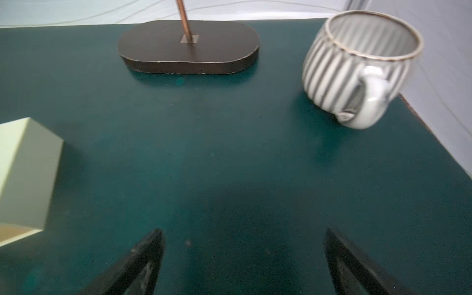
- How wide is the striped mug, for grasping purposes? No need to be exact. Tell me briefly.
- roughly 0.10m
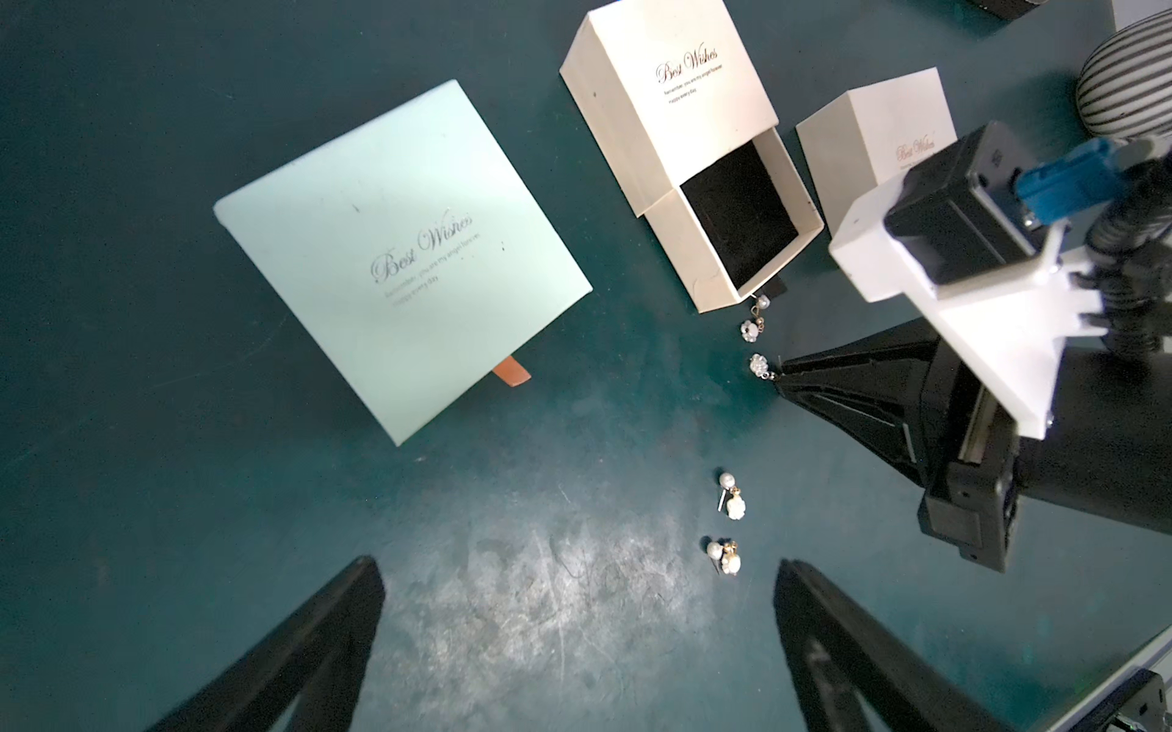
- How wide is the closed mint box, for grasping purposes? No need to be exact. Tell me briefly.
- roughly 0.09m
